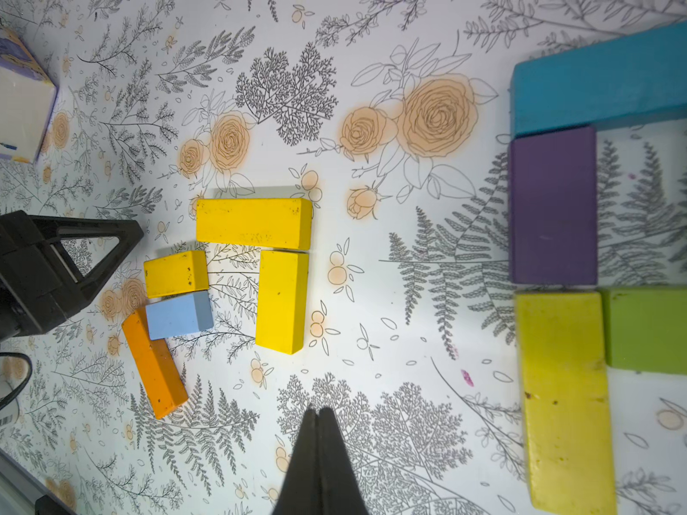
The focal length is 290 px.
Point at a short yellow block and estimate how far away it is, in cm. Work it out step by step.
Pixel: (175, 273)
Opposite edges: (172, 254), (179, 294)
Size in the image = √((179 - 172)² + (294 - 254)²) = 41 px
Real size ≈ 3.0 cm
Depth = focal length × real size / size in the image = 290 × 3.0 / 41 = 21.2 cm
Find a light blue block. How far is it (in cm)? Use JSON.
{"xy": [179, 314], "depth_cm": 22.9}
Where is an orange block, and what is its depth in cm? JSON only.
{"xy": [153, 363], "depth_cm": 24.4}
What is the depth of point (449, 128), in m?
0.15
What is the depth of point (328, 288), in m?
0.19
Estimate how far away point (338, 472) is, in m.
0.07
